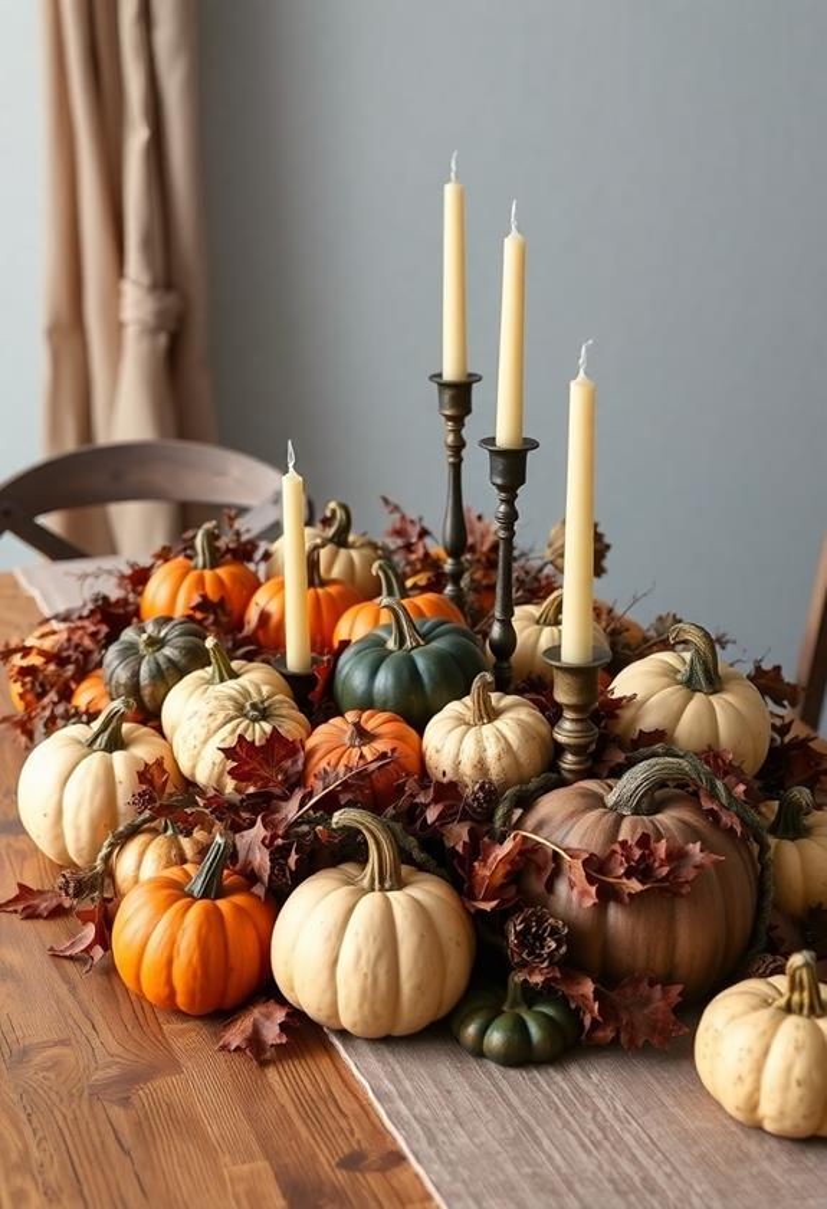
4 centimetres wide hole, the taper candle at (578, 521) pass or not
(Y/N) Y
Looking at the white pumpkin at (87, 783), how wide is it? No need to be exact. 12 centimetres
distance from camera to the tall candle holder at (505, 528)? No need to be exact. 176 centimetres
Longest side of the taper candle at (578, 521) — how long? No need to be exact. 22 centimetres
Determine whether the orange pumpkin at (194, 937) is narrower than 20 centimetres. (Y/N) Y
